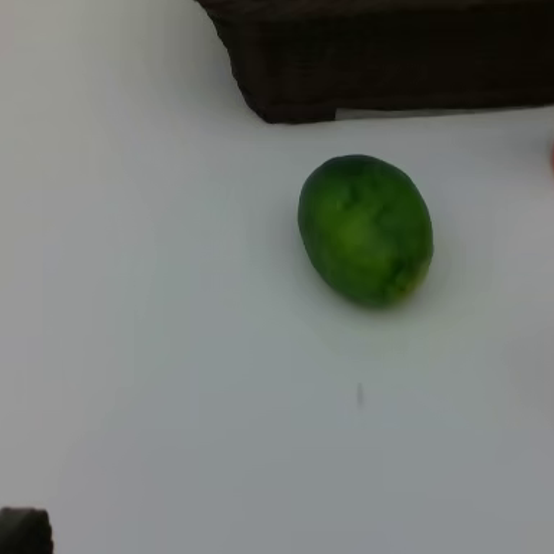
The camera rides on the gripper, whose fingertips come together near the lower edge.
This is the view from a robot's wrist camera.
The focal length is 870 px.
If the gripper moves 70cm in the direction it points, is it still short of the green fruit, or not? (Y/N)
Answer: N.
In the wrist cam, what up/down offset separates the end effector's pointing axis from the dark basket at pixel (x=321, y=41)? Report lengths in cm.
Answer: The dark basket is 2.8cm up.
How far forward of the tool tip is the dark basket, along the tool axis? Report lengths in cm.
Answer: 39.1cm forward.
